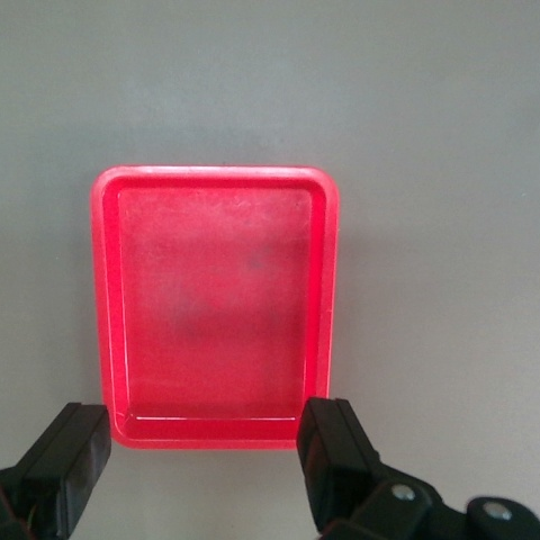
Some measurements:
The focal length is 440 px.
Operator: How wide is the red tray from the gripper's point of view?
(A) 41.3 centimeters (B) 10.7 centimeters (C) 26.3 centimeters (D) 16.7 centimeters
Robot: (C)
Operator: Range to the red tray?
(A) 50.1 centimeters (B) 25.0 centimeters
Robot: (A)
